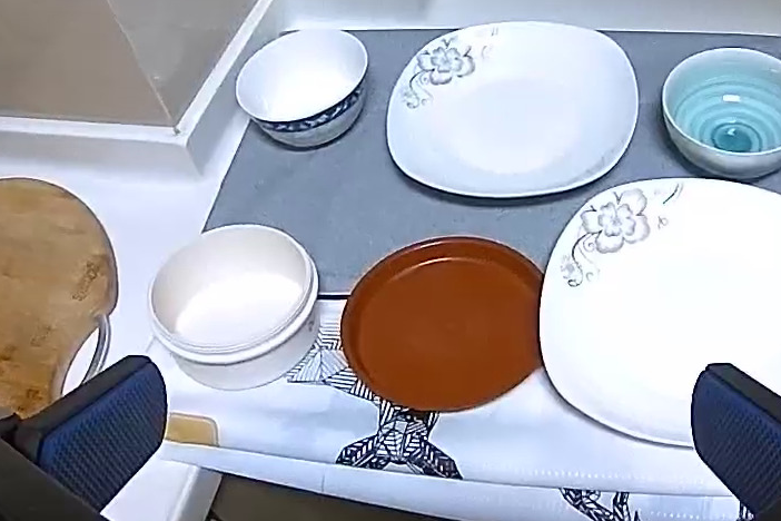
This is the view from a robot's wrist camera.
**Give your best guess for how wide the brown plate at (441, 323) is.**
About 0.141 m

**between the white bowl at (299, 87) and the brown plate at (441, 323) which is further from camera**
The white bowl

**Where along the depth axis is the white plate at (663, 278), counting from the camera?**
About 0.583 m

